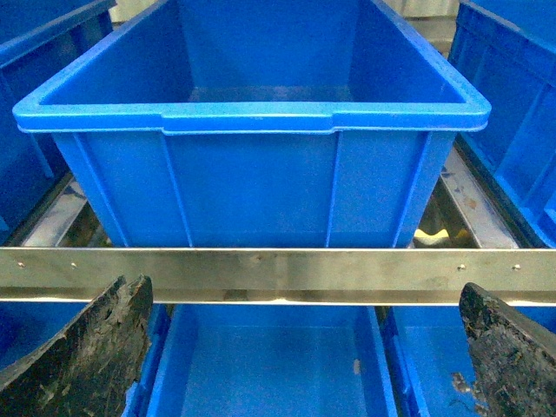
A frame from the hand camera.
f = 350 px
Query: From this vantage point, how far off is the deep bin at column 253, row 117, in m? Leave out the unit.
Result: 0.239
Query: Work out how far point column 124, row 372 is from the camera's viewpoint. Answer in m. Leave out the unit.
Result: 0.085
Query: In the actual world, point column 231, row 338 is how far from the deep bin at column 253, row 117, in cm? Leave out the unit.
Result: 72.6
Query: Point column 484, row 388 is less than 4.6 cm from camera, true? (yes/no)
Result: No
